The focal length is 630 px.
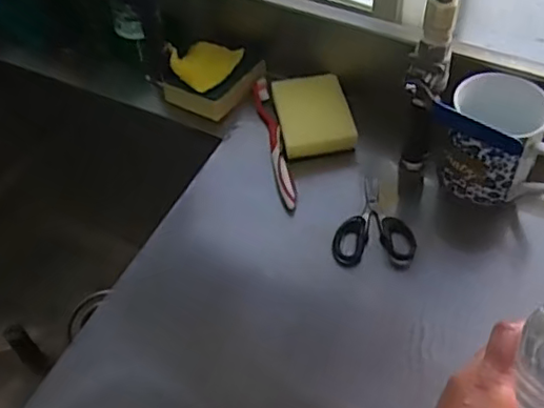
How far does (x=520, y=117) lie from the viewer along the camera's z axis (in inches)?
22.99

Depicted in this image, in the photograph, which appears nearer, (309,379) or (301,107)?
(309,379)

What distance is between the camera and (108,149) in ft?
3.948

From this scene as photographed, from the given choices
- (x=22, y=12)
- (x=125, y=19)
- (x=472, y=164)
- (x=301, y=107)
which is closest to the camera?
(x=472, y=164)

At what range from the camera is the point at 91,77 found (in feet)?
2.685

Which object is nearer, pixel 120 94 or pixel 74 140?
pixel 120 94

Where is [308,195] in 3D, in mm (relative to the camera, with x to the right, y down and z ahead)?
(39, -9, 657)

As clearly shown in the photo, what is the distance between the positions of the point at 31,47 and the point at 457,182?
636 millimetres

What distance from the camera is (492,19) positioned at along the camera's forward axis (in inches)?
27.09

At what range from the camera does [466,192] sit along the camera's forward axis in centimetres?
61.9

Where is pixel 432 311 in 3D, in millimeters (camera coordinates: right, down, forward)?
(146, 98, 567)

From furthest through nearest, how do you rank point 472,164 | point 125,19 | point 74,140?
point 74,140 → point 125,19 → point 472,164

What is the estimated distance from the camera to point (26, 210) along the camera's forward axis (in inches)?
45.92

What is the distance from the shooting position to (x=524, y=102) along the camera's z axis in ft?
1.903

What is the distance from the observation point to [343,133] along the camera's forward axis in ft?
2.174

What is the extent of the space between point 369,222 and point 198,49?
301mm

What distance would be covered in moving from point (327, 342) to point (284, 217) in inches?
5.60

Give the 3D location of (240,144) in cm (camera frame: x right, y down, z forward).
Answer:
(-3.5, -6.6, 70.1)

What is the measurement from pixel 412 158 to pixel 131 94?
0.374 meters

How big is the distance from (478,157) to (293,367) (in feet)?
0.845

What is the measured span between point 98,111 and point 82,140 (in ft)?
0.197

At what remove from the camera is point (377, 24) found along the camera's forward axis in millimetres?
712
